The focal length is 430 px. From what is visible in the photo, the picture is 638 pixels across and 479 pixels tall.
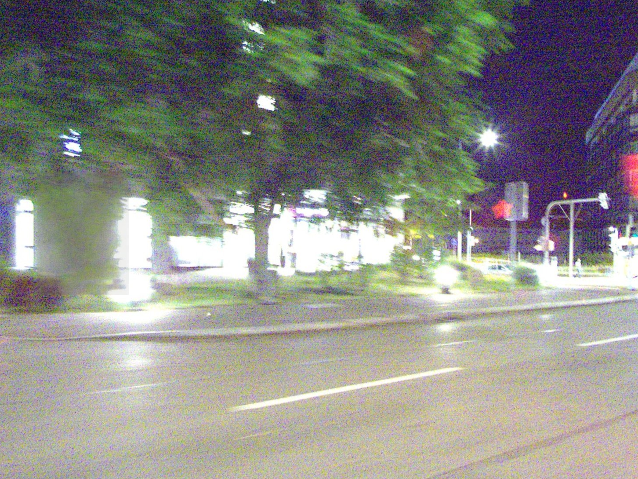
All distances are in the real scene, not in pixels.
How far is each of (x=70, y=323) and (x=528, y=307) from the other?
10577mm

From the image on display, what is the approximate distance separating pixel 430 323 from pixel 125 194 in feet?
23.8

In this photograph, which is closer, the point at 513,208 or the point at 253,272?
the point at 253,272

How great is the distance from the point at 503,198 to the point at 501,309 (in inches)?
265

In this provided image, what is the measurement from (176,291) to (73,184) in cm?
1127

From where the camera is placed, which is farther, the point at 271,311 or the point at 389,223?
the point at 389,223

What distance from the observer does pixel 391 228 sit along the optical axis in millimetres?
14521

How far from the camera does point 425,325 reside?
8.30 m

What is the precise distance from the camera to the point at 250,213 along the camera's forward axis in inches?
454

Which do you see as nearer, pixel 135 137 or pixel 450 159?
pixel 135 137

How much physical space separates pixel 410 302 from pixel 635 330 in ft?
14.2

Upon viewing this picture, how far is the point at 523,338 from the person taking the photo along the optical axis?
279 inches

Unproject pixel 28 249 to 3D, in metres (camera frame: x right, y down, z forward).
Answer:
(-14.48, 0.45, 21.09)

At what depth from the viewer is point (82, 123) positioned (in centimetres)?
764

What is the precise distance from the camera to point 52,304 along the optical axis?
10.1m

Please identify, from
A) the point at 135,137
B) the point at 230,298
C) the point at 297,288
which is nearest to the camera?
the point at 135,137

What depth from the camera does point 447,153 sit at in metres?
11.6

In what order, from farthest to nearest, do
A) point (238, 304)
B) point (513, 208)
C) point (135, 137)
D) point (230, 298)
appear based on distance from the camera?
point (513, 208)
point (230, 298)
point (238, 304)
point (135, 137)

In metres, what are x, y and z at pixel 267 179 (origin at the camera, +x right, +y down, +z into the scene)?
(-1.27, -1.43, 10.69)

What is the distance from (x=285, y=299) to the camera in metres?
9.95

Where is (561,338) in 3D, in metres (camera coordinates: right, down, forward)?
(3.94, 1.56, 7.12)

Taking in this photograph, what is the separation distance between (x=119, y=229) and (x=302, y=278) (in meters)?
10.7

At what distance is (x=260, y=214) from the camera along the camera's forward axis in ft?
32.5
